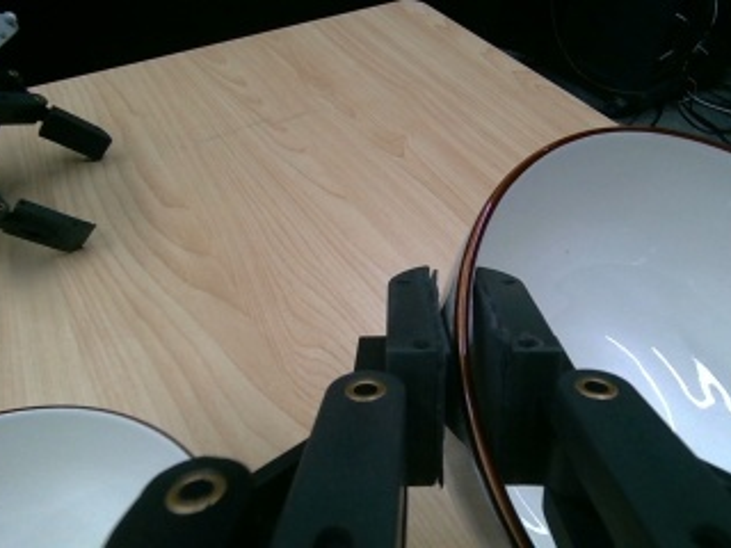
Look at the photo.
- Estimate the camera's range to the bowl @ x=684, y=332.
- I'd say 17.0cm.
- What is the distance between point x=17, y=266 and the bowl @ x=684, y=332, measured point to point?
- That's roughly 36.2cm.
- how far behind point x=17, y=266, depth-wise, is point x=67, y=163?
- by 6.4cm
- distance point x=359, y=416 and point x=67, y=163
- Close to 40.1cm.
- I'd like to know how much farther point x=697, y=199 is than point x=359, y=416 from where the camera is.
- The gap is 9.7cm.
